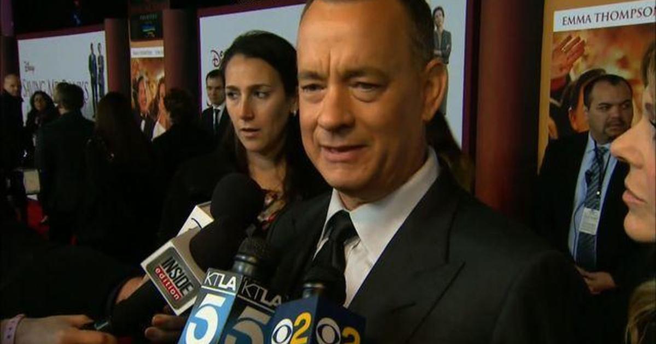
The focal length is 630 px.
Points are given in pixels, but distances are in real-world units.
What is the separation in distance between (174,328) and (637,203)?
0.73 meters

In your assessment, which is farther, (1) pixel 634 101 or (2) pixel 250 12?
(2) pixel 250 12

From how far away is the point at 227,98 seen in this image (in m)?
1.79

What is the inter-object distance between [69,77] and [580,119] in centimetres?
289

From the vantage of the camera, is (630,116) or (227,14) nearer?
(630,116)

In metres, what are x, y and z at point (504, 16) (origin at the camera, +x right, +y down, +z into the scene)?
(0.45, -0.40, 1.61)

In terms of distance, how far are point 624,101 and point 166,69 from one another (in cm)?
187

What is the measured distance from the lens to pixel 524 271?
80 cm

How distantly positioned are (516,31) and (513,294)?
0.97 meters

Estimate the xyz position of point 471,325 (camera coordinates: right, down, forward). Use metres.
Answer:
(0.19, 0.20, 0.82)

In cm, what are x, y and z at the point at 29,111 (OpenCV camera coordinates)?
(-171, -35, 361)

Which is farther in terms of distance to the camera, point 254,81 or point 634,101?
point 254,81

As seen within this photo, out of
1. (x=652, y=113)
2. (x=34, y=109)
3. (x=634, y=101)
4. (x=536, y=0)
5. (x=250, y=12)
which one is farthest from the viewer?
(x=34, y=109)

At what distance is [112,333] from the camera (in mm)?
1016

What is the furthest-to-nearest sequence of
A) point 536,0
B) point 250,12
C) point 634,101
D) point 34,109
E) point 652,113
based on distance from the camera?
point 34,109 → point 250,12 → point 536,0 → point 634,101 → point 652,113

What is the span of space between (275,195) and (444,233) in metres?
0.89

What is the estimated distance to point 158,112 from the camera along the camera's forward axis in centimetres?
280

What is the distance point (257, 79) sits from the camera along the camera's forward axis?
171 centimetres

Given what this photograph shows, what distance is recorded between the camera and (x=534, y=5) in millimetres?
1565

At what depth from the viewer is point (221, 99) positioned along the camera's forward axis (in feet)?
8.11

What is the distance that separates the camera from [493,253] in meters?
0.85

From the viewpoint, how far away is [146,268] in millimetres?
1061

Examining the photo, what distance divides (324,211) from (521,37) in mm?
777
